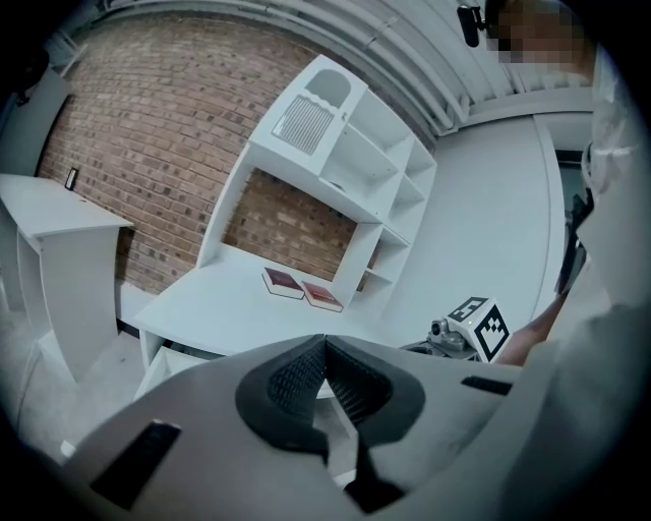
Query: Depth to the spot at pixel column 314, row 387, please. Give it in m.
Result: about 0.083 m
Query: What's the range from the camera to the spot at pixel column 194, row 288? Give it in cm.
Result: about 36.2 cm
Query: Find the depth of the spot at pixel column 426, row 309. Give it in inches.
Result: about 38.4 in
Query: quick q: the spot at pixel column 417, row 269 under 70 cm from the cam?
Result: no
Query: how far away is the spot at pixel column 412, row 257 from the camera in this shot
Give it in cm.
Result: about 120.1 cm
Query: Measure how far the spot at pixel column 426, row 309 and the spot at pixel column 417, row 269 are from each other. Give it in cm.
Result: about 33.1 cm
